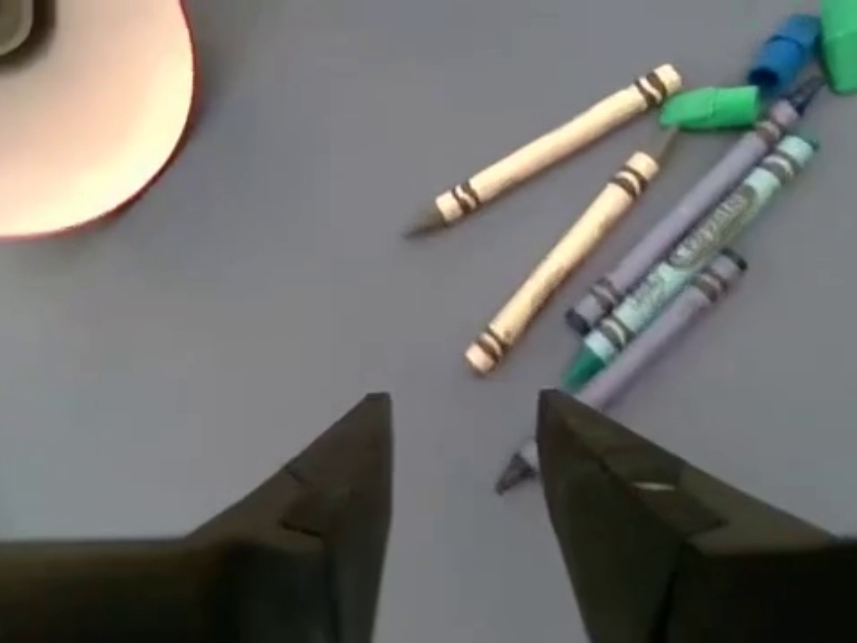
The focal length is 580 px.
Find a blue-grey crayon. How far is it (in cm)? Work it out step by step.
Position in the image: (756, 143)
Edge pixels: (572, 327), (820, 78)
Span in pixels = √((820 − 572)² + (327 − 78)²) = 351 px
Actual span ≈ 9.2 cm
Depth = focal length × actual span / span in pixels = 580 × 9.2 / 351 = 15.2 cm
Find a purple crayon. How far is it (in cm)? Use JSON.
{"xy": [715, 279], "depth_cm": 15.3}
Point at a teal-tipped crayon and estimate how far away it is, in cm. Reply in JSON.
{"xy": [723, 224], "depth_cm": 15.3}
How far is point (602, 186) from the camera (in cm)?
17.0
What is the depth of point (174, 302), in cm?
21.6
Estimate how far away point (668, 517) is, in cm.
6.1
